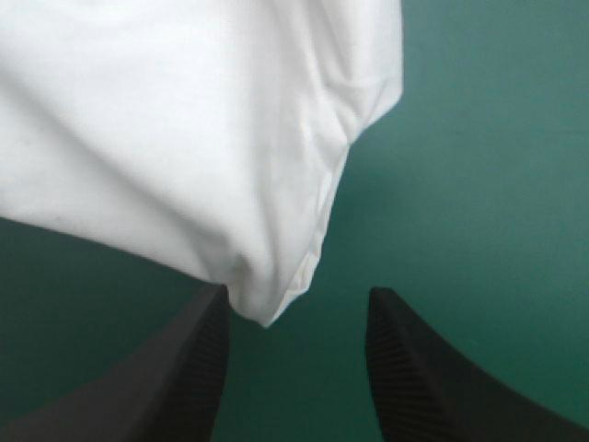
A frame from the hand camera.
### The white T-shirt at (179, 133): left or right of the hand?
Confirmed: left.

### Teleop check: in the wrist view, should I jog up or down to line up with the white T-shirt, and how far? (Unit: meters)
Should be 0.040 metres up.

### remaining TCP advance to the white T-shirt? (Unit: meters)
About 0.046 metres.

